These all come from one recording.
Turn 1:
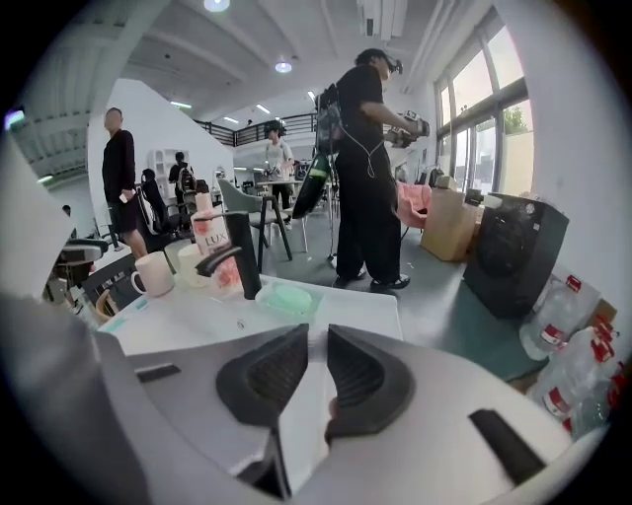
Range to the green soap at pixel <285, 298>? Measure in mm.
275 mm
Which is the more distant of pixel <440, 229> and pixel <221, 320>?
Pixel <440, 229>
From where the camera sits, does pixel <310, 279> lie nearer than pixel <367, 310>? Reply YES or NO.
NO
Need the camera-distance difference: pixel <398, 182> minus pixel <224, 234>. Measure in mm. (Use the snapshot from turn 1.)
1917 mm
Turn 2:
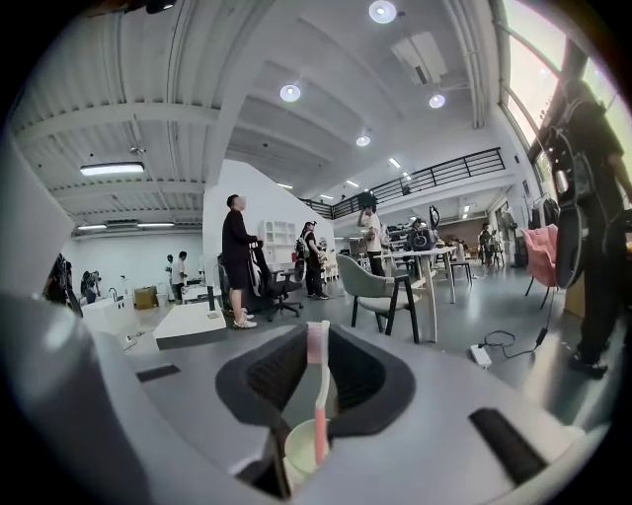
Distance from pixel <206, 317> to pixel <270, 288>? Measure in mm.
1070 mm
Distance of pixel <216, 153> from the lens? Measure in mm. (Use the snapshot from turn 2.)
1619 mm
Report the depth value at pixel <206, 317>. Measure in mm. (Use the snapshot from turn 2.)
797 mm
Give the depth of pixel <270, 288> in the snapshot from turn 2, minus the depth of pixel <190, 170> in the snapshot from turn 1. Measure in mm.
-947 mm
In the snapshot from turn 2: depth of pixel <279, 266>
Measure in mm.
3835 mm
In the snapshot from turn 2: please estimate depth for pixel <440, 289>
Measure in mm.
2248 mm
